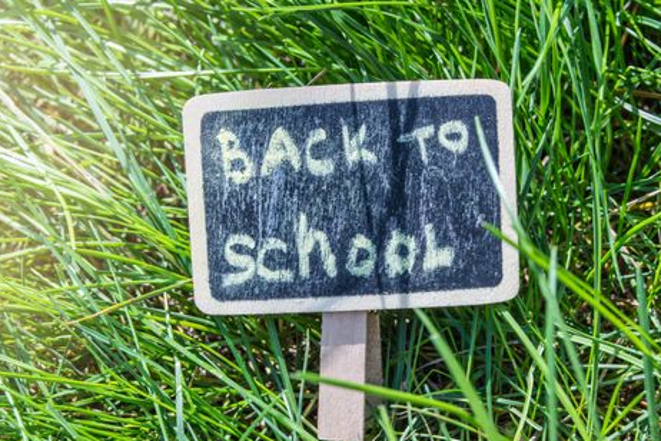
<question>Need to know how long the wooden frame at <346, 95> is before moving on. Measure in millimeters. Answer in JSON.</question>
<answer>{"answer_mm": 73}</answer>
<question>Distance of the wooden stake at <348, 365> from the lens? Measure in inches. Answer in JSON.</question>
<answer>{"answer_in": 11.1}</answer>
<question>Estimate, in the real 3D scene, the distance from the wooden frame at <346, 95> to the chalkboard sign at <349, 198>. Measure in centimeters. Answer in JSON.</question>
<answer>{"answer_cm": 2.3}</answer>
